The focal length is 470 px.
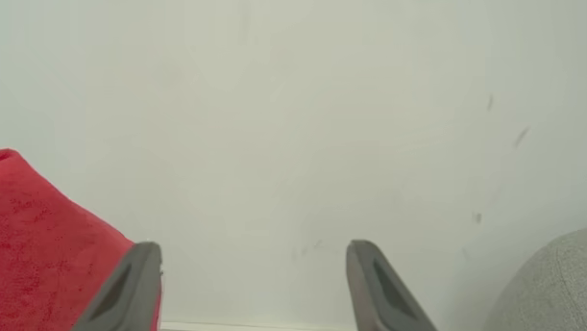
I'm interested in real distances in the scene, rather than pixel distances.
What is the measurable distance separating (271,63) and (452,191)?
234mm

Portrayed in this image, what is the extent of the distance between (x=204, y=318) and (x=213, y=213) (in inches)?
7.04

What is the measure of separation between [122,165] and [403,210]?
13.50 inches

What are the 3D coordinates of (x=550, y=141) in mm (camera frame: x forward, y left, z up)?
(475, -251, 22)

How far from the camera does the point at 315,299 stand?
0.602 metres

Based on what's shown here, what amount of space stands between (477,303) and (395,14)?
13.54 inches

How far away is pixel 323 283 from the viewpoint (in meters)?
0.591

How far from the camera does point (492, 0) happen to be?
44.3 cm

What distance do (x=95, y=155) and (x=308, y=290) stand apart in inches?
12.60

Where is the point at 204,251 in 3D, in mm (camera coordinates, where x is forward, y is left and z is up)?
(608, 118, -113)

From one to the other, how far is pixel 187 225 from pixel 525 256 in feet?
1.327

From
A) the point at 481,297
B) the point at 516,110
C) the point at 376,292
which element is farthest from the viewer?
the point at 481,297

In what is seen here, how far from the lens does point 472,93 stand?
47.4cm

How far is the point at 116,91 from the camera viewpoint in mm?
545

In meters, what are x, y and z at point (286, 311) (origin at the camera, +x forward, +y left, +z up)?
(0.620, 0.009, -0.198)

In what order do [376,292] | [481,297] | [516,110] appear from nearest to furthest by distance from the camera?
1. [376,292]
2. [516,110]
3. [481,297]

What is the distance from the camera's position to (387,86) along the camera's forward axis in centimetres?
48.7

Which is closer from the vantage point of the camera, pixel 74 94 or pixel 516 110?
pixel 516 110

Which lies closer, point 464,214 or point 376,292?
point 376,292

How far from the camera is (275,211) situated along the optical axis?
22.23 inches

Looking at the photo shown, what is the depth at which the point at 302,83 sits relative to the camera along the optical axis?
50.1 centimetres

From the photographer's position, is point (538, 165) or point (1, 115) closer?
point (538, 165)

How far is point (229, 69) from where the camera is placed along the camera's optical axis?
0.510 metres
